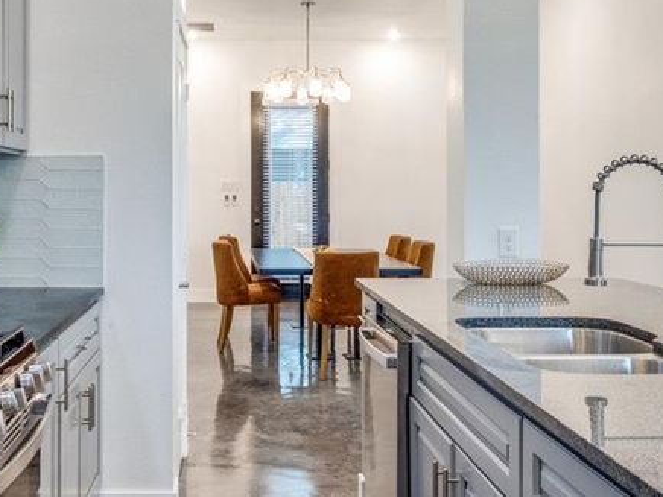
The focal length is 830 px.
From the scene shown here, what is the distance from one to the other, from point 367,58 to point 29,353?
7.95 meters

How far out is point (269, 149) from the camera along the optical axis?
30.5 feet

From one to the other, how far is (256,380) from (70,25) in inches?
125

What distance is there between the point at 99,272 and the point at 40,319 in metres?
0.80

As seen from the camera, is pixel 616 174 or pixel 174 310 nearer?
pixel 174 310

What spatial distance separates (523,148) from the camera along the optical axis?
353 centimetres

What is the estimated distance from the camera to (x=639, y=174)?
5.55 m

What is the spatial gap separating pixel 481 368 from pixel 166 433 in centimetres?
183

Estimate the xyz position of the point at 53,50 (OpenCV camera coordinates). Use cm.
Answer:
(-109, -78, 312)

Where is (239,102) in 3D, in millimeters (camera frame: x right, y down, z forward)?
(-1041, -1647, 9250)

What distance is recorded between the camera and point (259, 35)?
9077mm

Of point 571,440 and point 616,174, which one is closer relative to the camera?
point 571,440

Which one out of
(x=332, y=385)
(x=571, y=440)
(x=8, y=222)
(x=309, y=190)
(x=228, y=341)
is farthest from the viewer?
(x=309, y=190)

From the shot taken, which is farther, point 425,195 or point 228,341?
point 425,195

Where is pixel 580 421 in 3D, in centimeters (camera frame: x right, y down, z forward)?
(36, 25, 131)

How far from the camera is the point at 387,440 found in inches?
106

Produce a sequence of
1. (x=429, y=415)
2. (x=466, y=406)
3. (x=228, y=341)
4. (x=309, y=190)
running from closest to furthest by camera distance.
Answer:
(x=466, y=406) < (x=429, y=415) < (x=228, y=341) < (x=309, y=190)

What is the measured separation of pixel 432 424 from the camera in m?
2.26

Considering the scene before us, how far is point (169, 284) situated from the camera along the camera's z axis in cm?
321

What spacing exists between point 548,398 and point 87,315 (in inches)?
75.1

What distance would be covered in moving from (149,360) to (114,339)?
16 centimetres

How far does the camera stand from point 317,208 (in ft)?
30.9

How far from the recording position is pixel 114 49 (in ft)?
10.3
